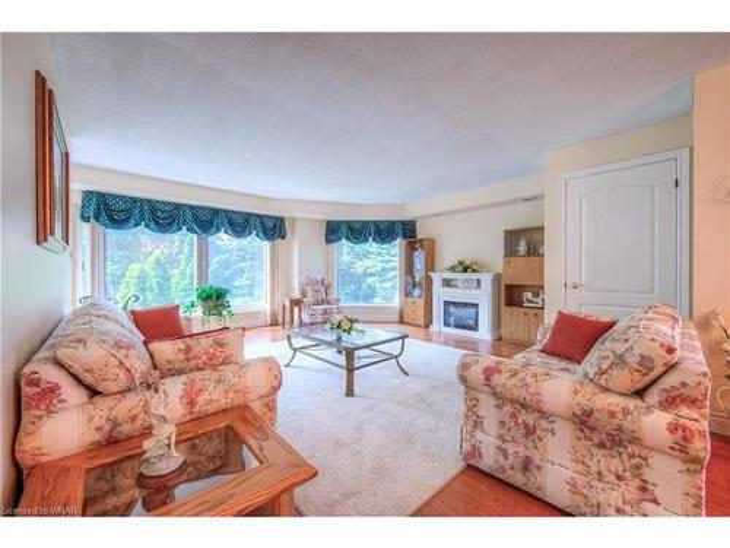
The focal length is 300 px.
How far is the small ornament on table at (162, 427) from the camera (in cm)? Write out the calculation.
Opposite edges: (157, 371), (146, 483)
Physical span ≈ 33.7 cm
Apparent span = sqrt((157 - 146)^2 + (483 - 371)^2) = 113 px
Depth = focal length * physical span / apparent span = 300 * 33.7 / 113 = 89.5 cm
